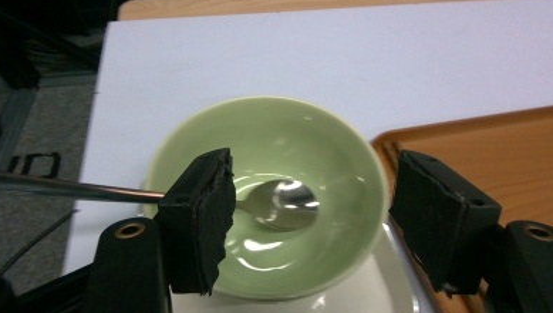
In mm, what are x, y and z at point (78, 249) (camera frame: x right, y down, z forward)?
(-124, 59, 196)

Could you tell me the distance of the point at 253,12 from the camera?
423 millimetres

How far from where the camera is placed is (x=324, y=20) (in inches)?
15.21

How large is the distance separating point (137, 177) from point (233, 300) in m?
0.12

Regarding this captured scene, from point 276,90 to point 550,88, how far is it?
0.961 ft

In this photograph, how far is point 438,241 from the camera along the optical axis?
0.255ft

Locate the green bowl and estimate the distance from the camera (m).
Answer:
[276, 157], 0.211 m

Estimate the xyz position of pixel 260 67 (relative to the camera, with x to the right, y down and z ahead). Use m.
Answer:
(-0.016, -0.091, 0.320)

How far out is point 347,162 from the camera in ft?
0.61

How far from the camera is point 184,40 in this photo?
34.5cm

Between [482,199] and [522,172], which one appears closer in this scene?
[482,199]

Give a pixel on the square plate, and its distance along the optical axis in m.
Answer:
(368, 305), 0.179 m

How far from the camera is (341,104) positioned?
0.29 meters

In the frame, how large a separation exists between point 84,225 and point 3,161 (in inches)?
40.52

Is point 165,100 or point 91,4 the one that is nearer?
point 165,100

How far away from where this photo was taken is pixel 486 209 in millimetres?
68

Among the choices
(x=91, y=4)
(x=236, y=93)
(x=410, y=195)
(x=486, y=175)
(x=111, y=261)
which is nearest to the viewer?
(x=111, y=261)

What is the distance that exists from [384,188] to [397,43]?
0.27 meters

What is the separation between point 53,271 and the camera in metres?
0.78

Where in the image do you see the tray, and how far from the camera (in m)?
(509, 155), 0.254 m
